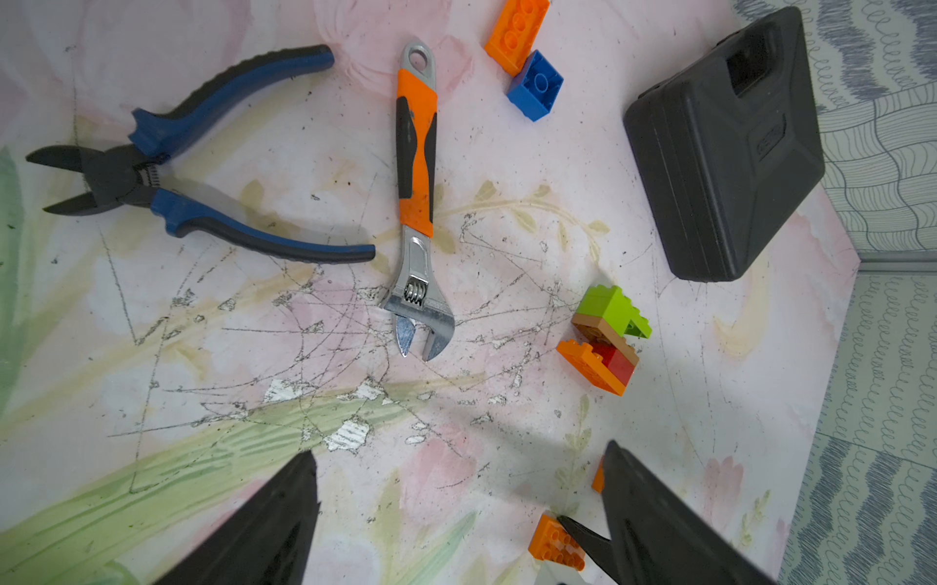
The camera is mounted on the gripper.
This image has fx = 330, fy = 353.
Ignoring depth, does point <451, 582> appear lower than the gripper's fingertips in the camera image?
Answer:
yes
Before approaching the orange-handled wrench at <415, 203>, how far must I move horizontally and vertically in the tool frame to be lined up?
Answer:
left: 3.1 centimetres; up: 3.4 centimetres
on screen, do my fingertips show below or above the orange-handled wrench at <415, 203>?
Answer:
below
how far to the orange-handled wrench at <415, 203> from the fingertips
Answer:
~16.4 centimetres
